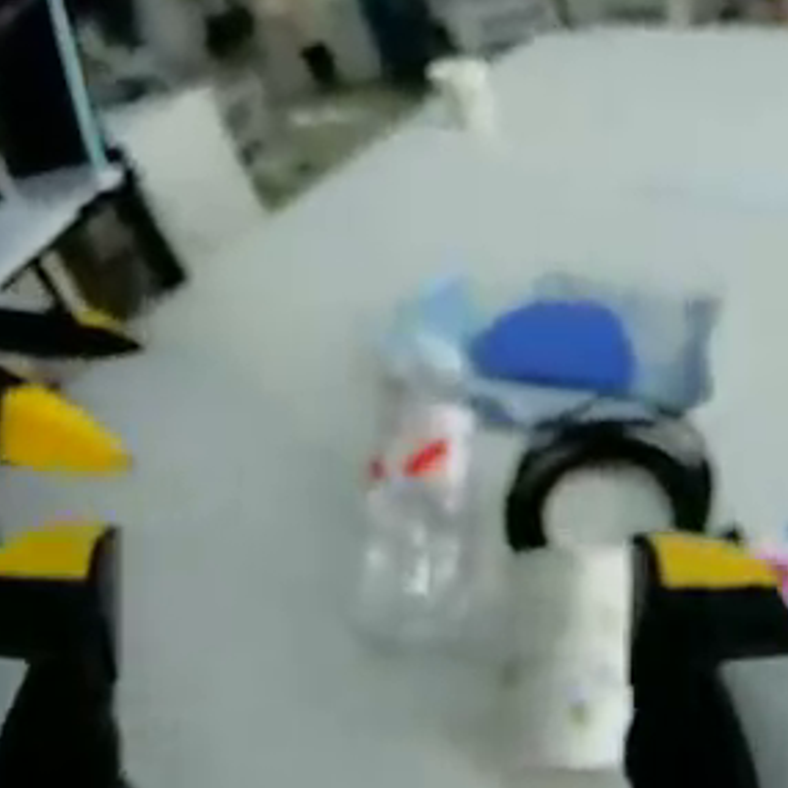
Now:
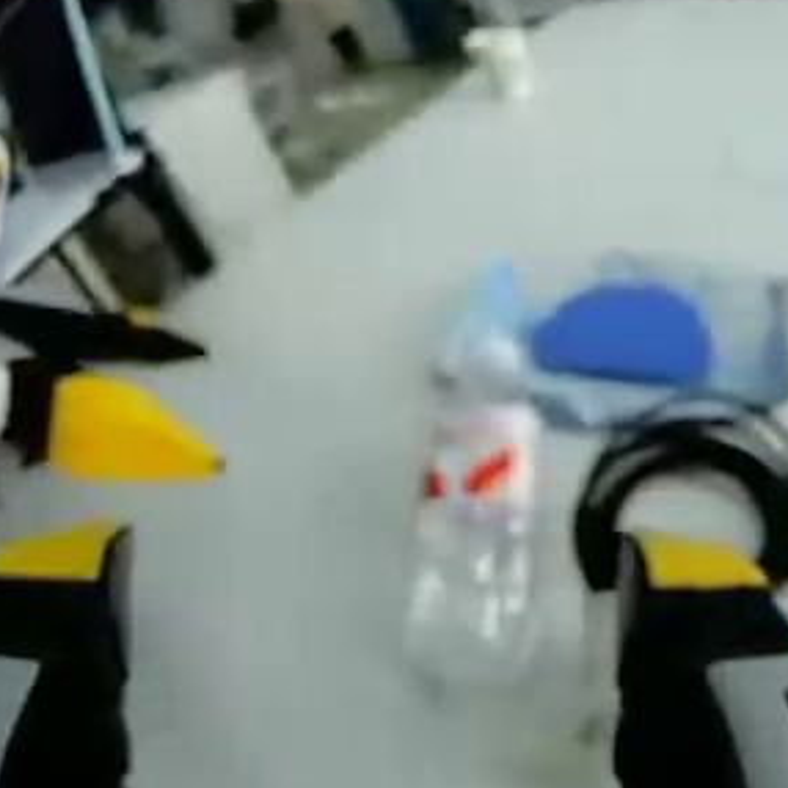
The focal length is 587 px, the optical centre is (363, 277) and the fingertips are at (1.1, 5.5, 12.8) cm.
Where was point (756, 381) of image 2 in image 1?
[671, 387]
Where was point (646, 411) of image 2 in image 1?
[569, 412]
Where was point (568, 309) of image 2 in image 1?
[506, 323]
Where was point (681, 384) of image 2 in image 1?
[604, 388]
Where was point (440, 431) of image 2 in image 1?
[387, 426]
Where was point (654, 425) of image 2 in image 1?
[576, 425]
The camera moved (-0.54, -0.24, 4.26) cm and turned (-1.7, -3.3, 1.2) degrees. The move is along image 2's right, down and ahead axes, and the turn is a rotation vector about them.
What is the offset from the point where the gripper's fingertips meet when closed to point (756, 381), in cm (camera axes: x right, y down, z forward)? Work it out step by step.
Same point in image 1: (671, 387)
Lens distortion: too large to triangulate
Estimated depth ≈ 24.6 cm
Right of the camera ≈ 19.9 cm
Down from the camera ≈ 5.3 cm
Offset = (right, down, depth) - fingertips = (19.9, 5.3, 24.6) - (1.1, 5.5, 12.8) = (18.8, -0.2, 11.8) cm
Between the fingers? no
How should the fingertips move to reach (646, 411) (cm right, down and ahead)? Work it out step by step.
Same point in image 1: (569, 412)
Lens distortion: too large to triangulate
Estimated depth ≈ 27.3 cm
Right of the camera ≈ 14.6 cm
Down from the camera ≈ 7.0 cm
Offset = (right, down, depth) - fingertips = (14.6, 7.0, 27.3) - (1.1, 5.5, 12.8) = (13.5, 1.5, 14.5) cm
Between the fingers? no
